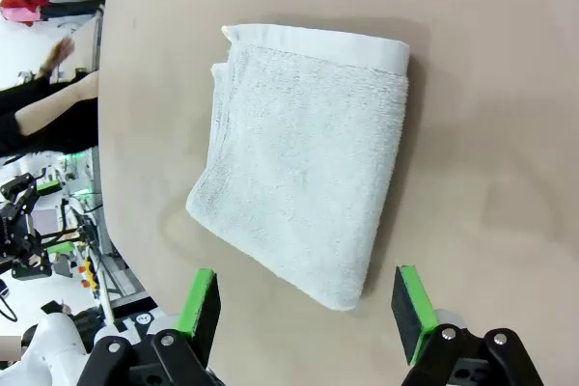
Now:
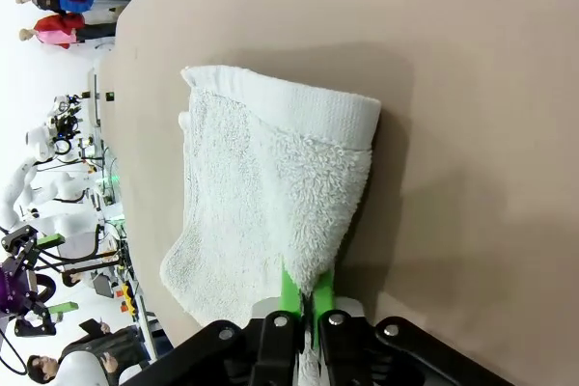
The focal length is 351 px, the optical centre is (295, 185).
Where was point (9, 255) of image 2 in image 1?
[7, 202]
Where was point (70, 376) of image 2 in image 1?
[48, 337]
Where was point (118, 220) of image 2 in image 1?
[82, 194]
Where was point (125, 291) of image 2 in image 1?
[87, 267]
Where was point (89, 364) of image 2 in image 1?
[65, 324]
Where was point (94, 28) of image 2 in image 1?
[58, 6]
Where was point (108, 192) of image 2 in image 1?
[70, 169]
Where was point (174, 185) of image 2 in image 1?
[173, 132]
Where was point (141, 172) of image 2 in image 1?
[131, 129]
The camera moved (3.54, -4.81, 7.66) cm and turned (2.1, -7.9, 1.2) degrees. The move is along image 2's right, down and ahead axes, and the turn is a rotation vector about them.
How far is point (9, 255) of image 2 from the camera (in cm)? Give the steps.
Match in image 1: (7, 202)
Lens distortion: too large to triangulate
Estimated depth ≈ 36.5 cm
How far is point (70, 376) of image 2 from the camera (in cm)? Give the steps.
Match in image 1: (48, 337)
Lens distortion: too large to triangulate
Estimated depth ≈ 60.7 cm
